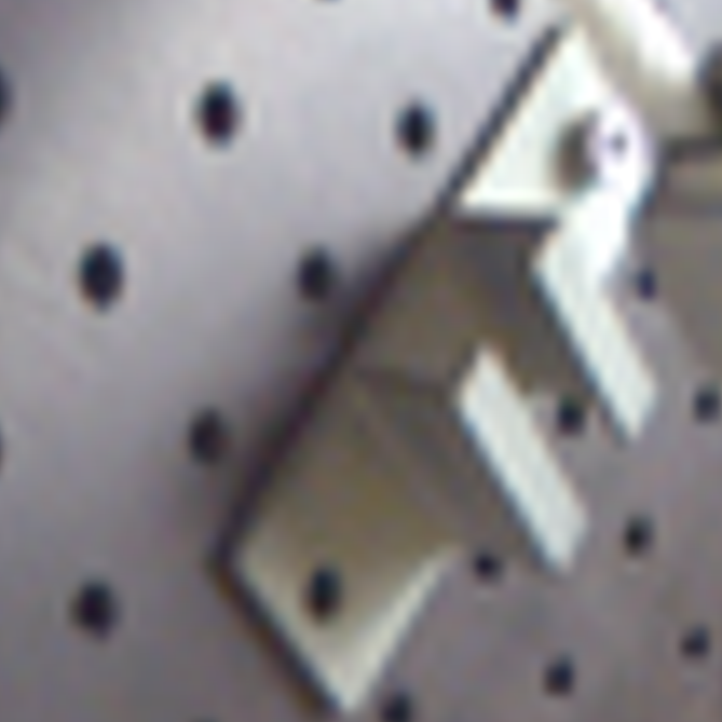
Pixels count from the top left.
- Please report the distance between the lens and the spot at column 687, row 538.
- 26.3 cm.
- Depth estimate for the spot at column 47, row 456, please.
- 19.0 cm.
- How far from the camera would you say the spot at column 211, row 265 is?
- 20.2 cm.
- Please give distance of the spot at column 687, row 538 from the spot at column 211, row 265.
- 10.8 cm.
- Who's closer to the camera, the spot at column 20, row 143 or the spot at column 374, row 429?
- The spot at column 20, row 143.
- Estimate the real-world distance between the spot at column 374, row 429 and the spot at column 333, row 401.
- 0.8 cm.
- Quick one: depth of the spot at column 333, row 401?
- 21.1 cm.
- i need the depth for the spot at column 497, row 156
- 22.4 cm.
